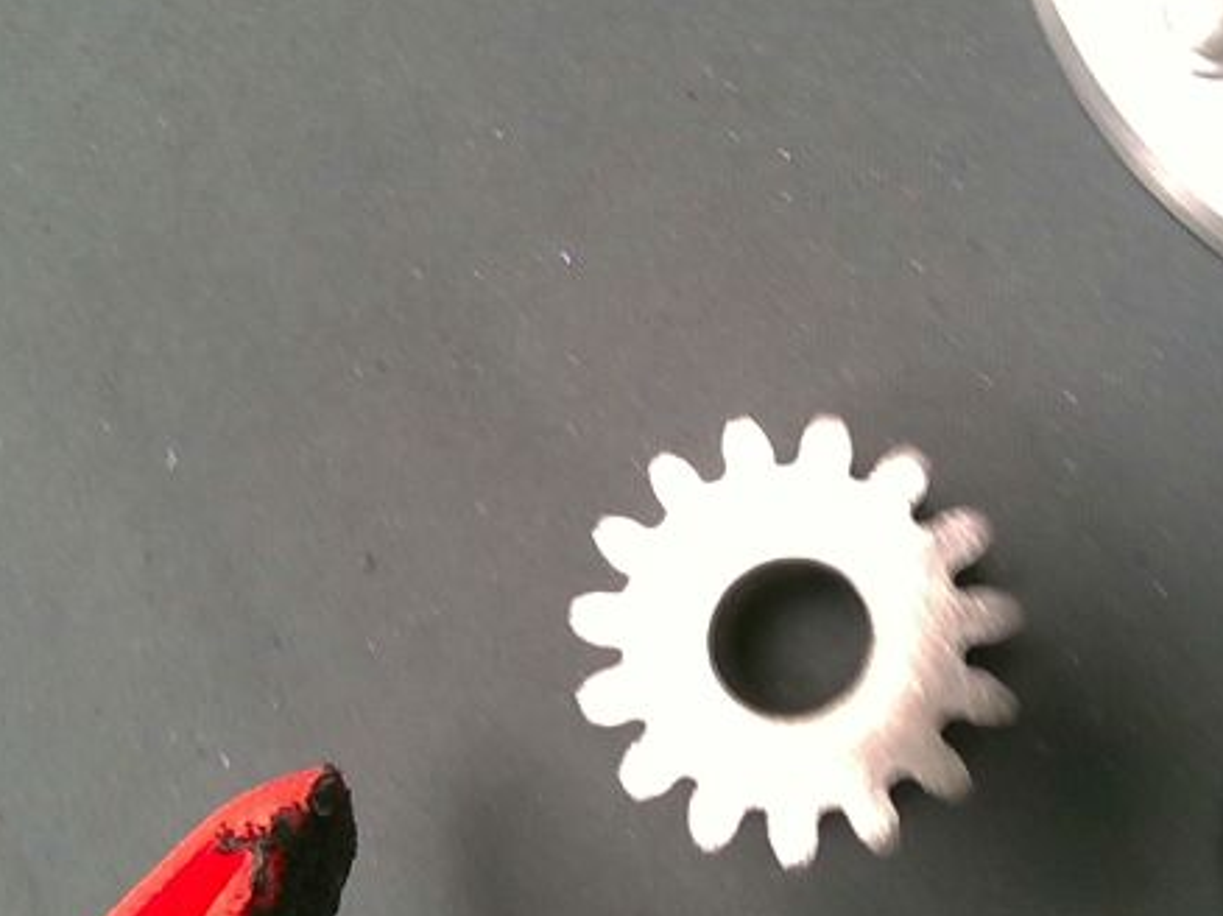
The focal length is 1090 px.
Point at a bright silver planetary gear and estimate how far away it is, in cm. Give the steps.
Pixel: (794, 769)
Opposite edges: (794, 462), (794, 867)
Size in the image = 867 - 462 = 405 px
Real size ≈ 3.8 cm
Distance = focal length · real size / size in the image = 1090 · 3.8 / 405 = 10.2 cm
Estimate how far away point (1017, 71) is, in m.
0.125
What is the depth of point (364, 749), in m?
0.129
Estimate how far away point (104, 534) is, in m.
0.135
